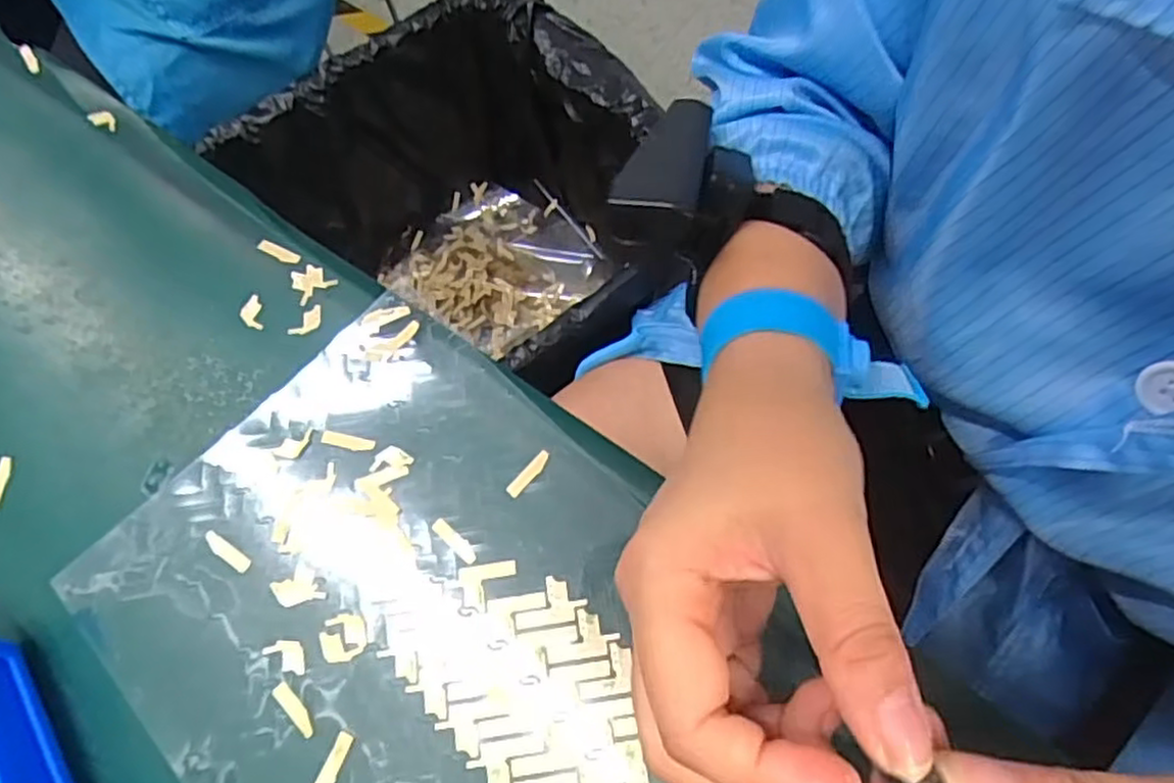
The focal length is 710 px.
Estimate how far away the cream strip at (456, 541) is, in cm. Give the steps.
Opposite edges: (434, 521), (475, 562)
Actual size ≈ 2.2 cm
Size in the image = sqrt((475 - 434)^2 + (562 - 521)^2) = 58 px
Distance from the camera = focal length * actual size / size in the image = 710 * 2.2 / 58 = 26.9 cm
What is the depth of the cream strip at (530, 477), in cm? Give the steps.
Opposite edges: (549, 452), (509, 496)
Actual size ≈ 2.4 cm
Size in the image = sqrt((549 - 509)^2 + (496 - 452)^2) = 59 px
Distance from the camera = focal length * actual size / size in the image = 710 * 2.4 / 59 = 28.9 cm
